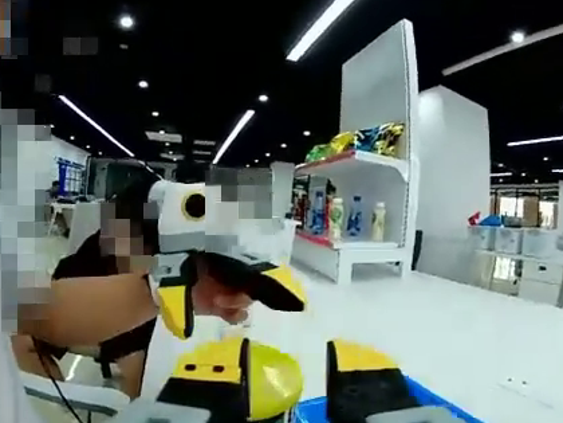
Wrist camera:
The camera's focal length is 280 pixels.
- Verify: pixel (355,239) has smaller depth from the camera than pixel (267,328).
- No.
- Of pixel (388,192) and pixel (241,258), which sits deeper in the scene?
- Pixel (388,192) is the farther one.
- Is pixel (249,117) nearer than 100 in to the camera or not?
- No.
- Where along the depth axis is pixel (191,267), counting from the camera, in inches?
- Looks like 9.6 in.
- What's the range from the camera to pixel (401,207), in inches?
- The depth is 46.7 in.
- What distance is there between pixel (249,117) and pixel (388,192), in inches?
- 160.0 in
